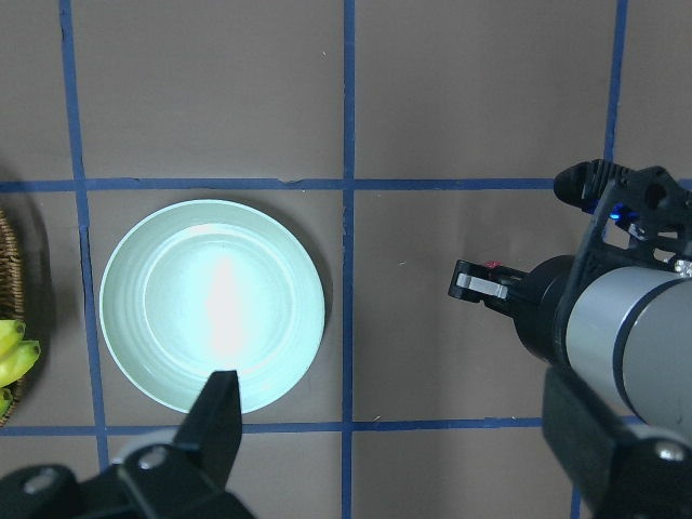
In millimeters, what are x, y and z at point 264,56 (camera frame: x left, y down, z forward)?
(78, -174, 436)

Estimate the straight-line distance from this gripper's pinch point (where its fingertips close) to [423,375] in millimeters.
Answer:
350

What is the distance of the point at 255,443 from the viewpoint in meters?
0.501

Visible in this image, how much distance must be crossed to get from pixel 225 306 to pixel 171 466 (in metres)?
0.380

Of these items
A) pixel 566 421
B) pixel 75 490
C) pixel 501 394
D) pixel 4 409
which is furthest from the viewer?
pixel 501 394

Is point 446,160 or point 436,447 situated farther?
point 436,447

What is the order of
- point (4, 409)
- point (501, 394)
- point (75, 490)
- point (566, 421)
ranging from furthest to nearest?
point (501, 394)
point (4, 409)
point (566, 421)
point (75, 490)

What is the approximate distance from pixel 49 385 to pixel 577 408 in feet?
1.652

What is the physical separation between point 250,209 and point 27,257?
21.3 cm

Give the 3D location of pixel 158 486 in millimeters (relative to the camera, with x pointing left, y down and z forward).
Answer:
(35, 41, 91)

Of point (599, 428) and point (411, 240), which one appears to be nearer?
point (599, 428)

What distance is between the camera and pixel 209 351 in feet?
1.552

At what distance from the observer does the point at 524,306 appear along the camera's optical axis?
1.048 ft

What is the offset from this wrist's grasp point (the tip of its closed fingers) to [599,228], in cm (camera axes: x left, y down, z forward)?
(-12.4, -5.5, 12.1)

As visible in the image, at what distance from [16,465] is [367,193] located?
17.07 inches

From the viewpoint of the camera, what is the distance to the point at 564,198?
0.324 meters

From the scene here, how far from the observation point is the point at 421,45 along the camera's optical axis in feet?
1.446

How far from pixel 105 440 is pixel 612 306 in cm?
47.0

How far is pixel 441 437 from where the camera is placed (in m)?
0.509

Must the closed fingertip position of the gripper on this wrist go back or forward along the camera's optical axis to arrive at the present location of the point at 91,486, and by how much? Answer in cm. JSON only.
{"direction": "back", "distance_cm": 6.0}

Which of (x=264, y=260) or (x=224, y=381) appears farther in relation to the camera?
(x=264, y=260)

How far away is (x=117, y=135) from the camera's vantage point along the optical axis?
44.3 centimetres

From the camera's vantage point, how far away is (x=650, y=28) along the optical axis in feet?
1.468

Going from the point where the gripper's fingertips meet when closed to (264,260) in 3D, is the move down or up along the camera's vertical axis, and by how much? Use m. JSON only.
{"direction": "up", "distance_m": 0.037}

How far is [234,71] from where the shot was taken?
0.438 metres

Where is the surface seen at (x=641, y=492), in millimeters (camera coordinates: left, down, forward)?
(-49, 40, 86)

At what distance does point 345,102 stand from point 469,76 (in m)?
0.112
